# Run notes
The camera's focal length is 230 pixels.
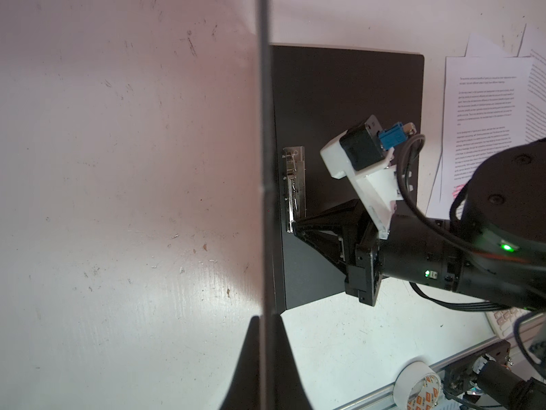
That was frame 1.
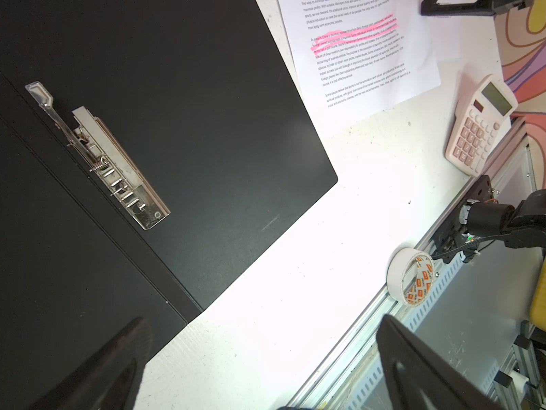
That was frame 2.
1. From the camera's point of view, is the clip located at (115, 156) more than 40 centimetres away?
no
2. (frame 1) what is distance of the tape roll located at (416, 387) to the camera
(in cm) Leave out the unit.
42.9
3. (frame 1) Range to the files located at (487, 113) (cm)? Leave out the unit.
40.9
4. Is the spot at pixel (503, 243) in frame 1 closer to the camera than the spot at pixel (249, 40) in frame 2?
yes
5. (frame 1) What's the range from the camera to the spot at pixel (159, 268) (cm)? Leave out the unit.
24.4
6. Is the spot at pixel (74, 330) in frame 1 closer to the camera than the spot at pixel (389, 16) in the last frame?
yes
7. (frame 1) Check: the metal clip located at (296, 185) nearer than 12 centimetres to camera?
no
